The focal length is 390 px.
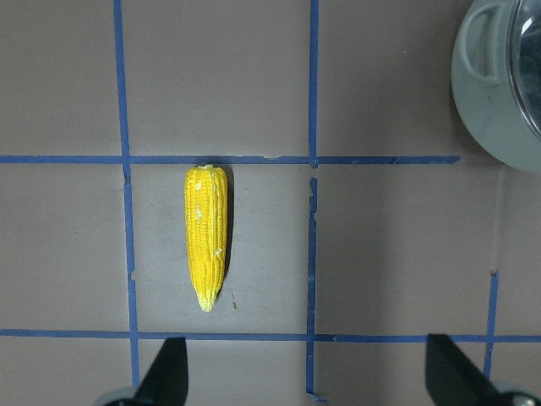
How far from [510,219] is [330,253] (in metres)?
0.233

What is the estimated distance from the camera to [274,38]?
18.60 inches

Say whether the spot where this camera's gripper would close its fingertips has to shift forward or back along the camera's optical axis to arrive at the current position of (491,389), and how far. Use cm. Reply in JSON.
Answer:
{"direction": "back", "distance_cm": 4.9}

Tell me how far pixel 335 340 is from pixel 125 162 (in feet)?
1.180

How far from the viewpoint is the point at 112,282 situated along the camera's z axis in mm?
521

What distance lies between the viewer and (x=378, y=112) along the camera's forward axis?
1.583 ft

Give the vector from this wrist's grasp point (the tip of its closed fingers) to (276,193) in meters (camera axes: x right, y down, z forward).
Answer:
(-0.007, -0.072, 0.340)

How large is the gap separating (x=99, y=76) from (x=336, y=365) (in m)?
0.484

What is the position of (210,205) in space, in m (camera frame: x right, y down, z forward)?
(-0.072, 0.001, 0.458)

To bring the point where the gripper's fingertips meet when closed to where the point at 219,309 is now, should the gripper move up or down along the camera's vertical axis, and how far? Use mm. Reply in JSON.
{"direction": "down", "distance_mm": 82}

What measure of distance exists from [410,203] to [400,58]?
0.582 ft

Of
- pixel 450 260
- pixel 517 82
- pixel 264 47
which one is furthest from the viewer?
pixel 450 260

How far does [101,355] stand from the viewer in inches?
21.13

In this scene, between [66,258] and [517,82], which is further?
[66,258]

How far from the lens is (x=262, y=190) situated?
0.500 m

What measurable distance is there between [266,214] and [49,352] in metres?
0.356

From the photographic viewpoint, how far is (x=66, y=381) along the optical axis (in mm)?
543

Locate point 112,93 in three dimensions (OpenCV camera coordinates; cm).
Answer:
(-19.8, -13.8, 48.6)

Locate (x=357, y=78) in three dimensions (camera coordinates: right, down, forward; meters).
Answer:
(0.104, -0.154, 0.477)

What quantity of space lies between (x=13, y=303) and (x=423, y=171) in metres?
0.569

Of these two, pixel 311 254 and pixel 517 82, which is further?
pixel 311 254

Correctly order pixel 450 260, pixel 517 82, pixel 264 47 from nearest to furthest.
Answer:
pixel 517 82
pixel 264 47
pixel 450 260

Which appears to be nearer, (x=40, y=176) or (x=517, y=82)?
(x=517, y=82)

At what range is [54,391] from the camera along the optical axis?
0.546 meters

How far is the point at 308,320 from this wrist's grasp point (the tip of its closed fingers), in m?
0.377

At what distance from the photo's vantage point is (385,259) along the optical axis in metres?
0.509

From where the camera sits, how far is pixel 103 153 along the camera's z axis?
0.497 meters
